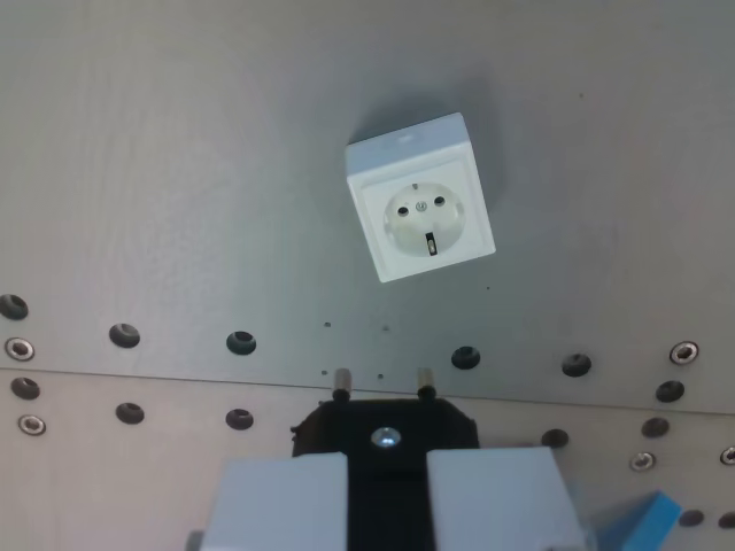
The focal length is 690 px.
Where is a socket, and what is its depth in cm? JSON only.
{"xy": [411, 177], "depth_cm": 32.4}
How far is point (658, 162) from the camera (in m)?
0.376
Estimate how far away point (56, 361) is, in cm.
43.5
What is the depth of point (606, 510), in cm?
50.6
